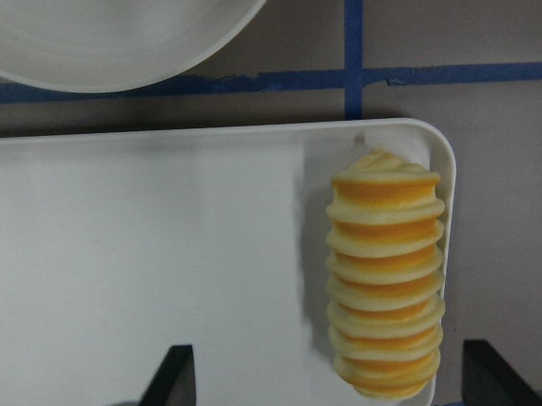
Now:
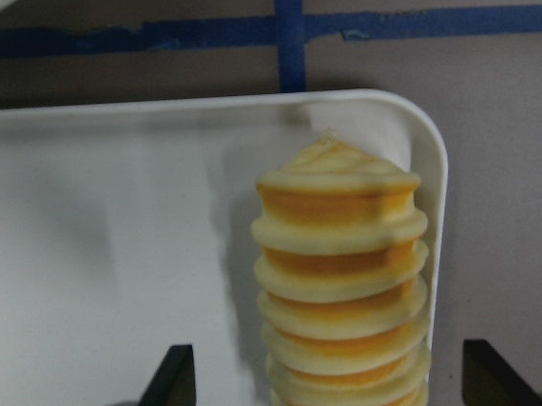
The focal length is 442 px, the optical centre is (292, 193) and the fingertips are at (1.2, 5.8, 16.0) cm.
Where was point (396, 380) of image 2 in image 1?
[423, 317]
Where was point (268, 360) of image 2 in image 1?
[330, 308]
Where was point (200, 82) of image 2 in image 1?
[292, 112]
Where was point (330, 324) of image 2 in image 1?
[382, 274]
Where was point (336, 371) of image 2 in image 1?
[384, 307]
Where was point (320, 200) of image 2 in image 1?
[379, 189]
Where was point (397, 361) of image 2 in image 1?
[425, 302]
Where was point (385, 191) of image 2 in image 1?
[419, 183]
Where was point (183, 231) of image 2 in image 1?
[272, 216]
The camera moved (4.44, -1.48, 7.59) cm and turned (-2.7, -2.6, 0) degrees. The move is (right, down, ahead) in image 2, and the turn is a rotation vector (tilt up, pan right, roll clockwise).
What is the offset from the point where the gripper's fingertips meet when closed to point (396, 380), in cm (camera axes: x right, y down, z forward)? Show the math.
In image 1: (423, 317)
Lens distortion: small
With the camera's turn undone = (423, 317) rotated by (2.7, 2.6, 0) degrees = (443, 296)
Shift in y = 296 − 380 = -84 px
Pixels from centre = 296 − 193 = 103 px
Depth = (focal length × move down − pixels from centre × move ahead) / shift = (442 × (-1.48) − 103 × 7.59) / (-84) = (-654.16 − 781.77) / (-84) = -1435.93 / (-84) = 17.1 cm
Right of the camera = (x − centre x) × depth / focal length = (396 − 292) × 17.1 / 442 = 4.0 cm
Down from the camera = (y − centre y) × depth / focal length = (380 − 193) × 17.1 / 442 = 7.2 cm
From the fingertips = (right, down, depth) − fingertips = (4.0, 7.2, 17.1) − (1.2, 5.8, 16.0) = (2.8, 1.4, 1.1) cm
If I closed now, would that point be between the fingertips? maybe
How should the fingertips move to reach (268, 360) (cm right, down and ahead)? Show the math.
In image 1: (330, 308)
Lens distortion: small
With the camera's turn undone = (330, 308) rotated by (2.7, 2.6, 0) degrees = (350, 287)
Shift in x = 350 − 268 = 82 px
Pixels from centre = 350 − 292 = 58 px
Depth = (focal length × move right − pixels from centre × move ahead) / shift = (442 × 4.44 − 58 × 7.59) / 82 = (1962.48 − 440.22) / 82 = 1522.26 / 82 = 18.6 cm
Right of the camera = (x − centre x) × depth / focal length = (268 − 292) × 18.6 / 442 = -1.0 cm
Down from the camera = (y − centre y) × depth / focal length = (360 − 193) × 18.6 / 442 = 7.0 cm
From the fingertips = (right, down, depth) − fingertips = (-1.0, 7.0, 18.6) − (1.2, 5.8, 16.0) = (-2.2, 1.2, 2.6) cm
If I closed now, would that point be between the fingertips? no
